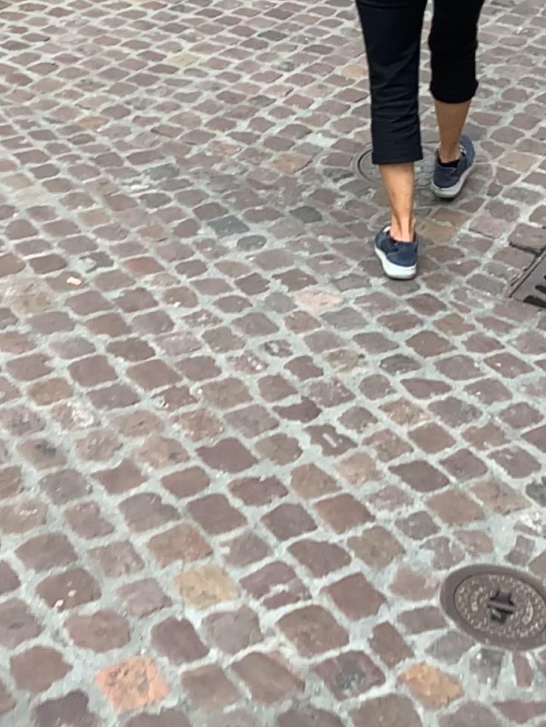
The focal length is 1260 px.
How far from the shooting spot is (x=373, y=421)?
2580 mm

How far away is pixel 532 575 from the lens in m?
2.23

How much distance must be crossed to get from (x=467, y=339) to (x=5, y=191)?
133cm

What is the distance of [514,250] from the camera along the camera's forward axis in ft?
10.5

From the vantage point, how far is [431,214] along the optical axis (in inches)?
133

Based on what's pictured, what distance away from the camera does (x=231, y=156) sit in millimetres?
3615

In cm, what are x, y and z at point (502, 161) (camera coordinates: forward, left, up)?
(362, -67, 59)

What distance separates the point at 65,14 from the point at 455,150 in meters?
1.78

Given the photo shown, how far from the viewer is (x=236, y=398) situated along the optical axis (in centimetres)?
262

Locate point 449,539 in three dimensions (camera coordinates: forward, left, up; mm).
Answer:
(2298, -319, -316)

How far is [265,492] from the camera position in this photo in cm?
238

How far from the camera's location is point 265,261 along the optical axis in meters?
3.11

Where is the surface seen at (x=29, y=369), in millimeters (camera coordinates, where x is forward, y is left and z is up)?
(2665, 512, -9)

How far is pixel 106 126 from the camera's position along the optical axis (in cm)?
375
